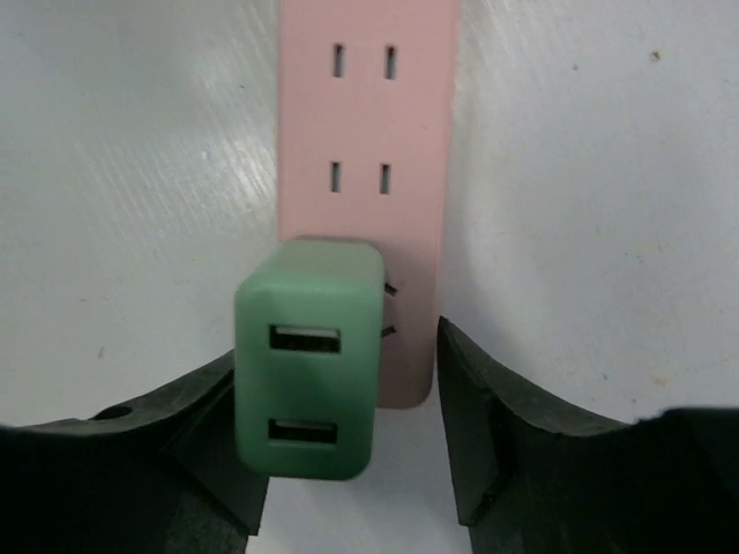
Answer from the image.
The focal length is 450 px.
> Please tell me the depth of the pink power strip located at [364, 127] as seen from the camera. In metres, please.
0.113m
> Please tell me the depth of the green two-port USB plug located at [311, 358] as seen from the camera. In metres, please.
0.079m
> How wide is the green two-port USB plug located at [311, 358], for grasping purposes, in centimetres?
2.5cm
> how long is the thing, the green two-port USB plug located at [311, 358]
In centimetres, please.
5.0cm
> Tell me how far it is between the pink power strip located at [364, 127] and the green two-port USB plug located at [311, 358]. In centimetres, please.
6.2cm
